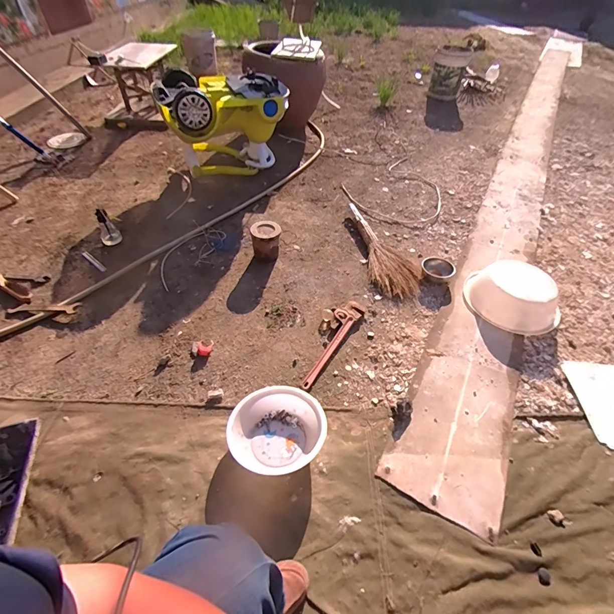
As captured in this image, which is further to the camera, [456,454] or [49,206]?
[49,206]

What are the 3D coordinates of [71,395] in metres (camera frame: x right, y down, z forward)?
(-0.718, 0.269, 1.011)

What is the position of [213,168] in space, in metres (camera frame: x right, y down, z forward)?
(-0.516, -0.765, 1.824)

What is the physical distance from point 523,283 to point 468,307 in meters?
0.20

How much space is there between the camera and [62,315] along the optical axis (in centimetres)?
121.8

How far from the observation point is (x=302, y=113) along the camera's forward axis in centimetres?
210.9

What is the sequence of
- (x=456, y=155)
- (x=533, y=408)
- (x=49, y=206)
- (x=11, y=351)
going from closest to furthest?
(x=533, y=408)
(x=11, y=351)
(x=49, y=206)
(x=456, y=155)

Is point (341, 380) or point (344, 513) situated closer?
point (344, 513)

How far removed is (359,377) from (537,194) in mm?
1522

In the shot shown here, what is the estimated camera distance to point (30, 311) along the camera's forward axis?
1233 mm

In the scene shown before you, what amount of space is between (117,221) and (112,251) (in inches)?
5.93

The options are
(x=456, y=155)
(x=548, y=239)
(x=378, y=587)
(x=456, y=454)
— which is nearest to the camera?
(x=378, y=587)

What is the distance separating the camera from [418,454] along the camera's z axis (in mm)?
884

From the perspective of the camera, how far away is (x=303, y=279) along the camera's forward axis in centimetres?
137.3

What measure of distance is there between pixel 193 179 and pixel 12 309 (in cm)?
104.6

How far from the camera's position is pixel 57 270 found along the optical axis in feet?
4.64

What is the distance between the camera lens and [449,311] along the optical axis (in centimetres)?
124.2

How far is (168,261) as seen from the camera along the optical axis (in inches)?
57.65

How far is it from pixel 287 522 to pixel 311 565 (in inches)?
3.77

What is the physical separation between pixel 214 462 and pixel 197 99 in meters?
1.46

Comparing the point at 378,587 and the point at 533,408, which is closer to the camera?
the point at 378,587

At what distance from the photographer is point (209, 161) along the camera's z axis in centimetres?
201.3

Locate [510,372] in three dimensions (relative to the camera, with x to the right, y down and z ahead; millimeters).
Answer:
(654, 211, 1064)
